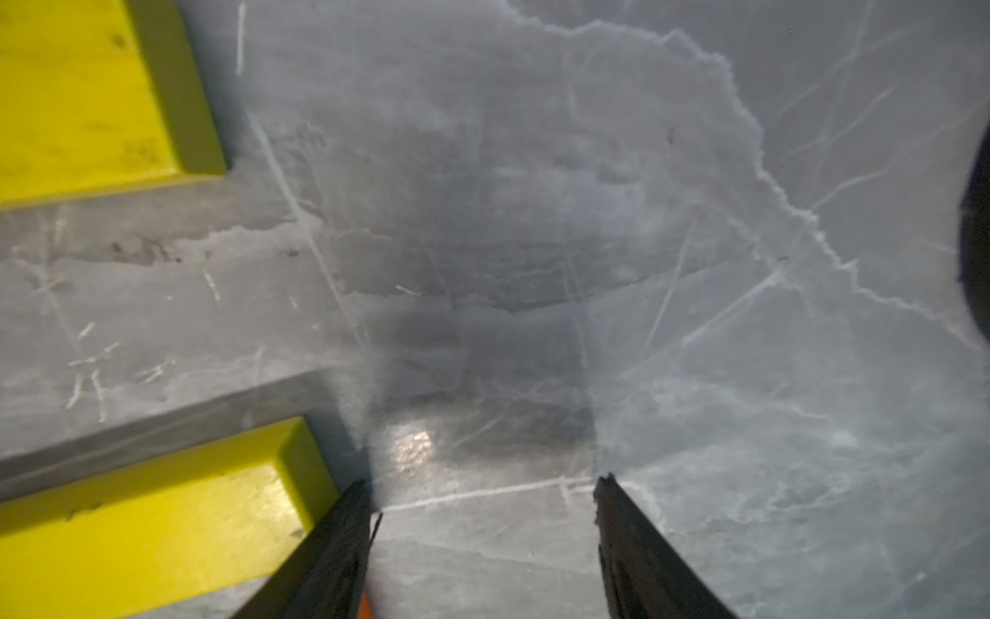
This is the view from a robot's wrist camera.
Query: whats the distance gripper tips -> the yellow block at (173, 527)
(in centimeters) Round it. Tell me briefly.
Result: The yellow block at (173, 527) is located 7 centimeters from the end effector's fingertips.
